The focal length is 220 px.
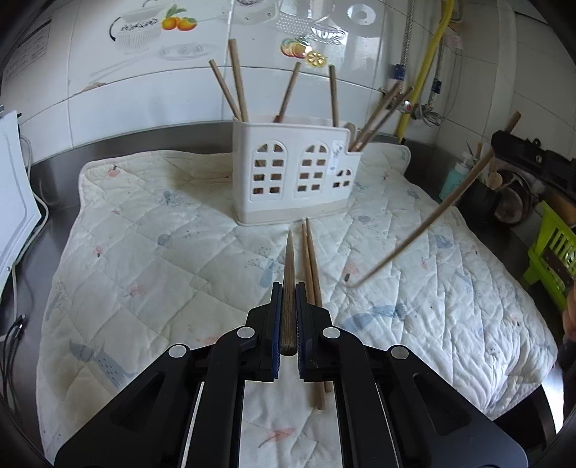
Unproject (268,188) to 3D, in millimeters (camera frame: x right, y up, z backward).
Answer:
(-29, 58, -284)

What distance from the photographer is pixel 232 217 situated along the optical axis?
0.316 meters

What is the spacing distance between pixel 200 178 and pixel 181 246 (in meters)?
0.179

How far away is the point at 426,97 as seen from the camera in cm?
43.8

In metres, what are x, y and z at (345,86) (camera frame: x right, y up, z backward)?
(0.121, 0.320, -0.397)

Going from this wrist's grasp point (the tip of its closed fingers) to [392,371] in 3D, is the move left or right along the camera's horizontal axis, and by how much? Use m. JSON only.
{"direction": "right", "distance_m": 0.034}

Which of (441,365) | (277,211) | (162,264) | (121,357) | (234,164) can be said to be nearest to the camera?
(121,357)

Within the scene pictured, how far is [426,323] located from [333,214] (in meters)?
0.220

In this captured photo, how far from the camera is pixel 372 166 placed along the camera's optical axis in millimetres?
512

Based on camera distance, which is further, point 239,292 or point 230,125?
point 230,125

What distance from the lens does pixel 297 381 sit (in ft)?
0.502

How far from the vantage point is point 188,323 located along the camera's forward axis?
0.588 feet

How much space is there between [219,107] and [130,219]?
253 mm

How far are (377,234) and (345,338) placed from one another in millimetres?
284

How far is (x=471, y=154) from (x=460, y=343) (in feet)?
1.742

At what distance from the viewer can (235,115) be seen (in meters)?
0.236

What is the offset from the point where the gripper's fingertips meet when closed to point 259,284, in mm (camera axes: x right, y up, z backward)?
(-33, -20, -99)

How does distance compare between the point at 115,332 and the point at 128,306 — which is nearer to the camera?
the point at 115,332

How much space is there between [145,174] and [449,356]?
0.529m

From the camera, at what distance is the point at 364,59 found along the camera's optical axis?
361 mm

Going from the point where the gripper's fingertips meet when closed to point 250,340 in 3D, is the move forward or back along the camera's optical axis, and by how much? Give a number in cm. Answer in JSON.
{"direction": "back", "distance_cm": 5.6}

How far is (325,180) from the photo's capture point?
313 mm

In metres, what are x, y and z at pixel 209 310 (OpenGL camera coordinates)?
(-0.078, -0.075, -0.195)

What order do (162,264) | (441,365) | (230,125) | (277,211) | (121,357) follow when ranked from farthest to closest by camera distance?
(230,125)
(277,211)
(162,264)
(441,365)
(121,357)

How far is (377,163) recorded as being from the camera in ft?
1.690

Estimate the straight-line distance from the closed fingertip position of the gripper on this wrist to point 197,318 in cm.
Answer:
11.3

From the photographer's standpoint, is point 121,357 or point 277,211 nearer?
point 121,357
